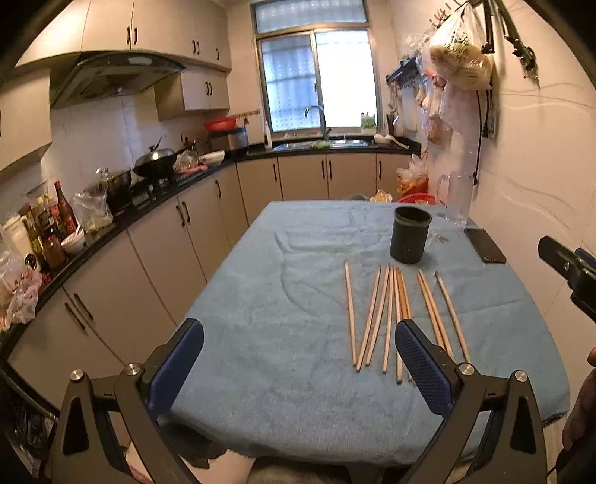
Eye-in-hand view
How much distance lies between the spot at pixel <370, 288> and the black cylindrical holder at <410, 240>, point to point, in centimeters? 12.9
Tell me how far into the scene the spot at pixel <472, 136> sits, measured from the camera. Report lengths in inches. 23.2
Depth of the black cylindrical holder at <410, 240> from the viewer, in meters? 0.413
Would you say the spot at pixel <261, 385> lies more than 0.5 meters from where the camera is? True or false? False.
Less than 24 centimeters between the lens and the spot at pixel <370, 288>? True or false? False.
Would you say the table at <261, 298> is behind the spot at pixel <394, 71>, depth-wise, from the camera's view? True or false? False.
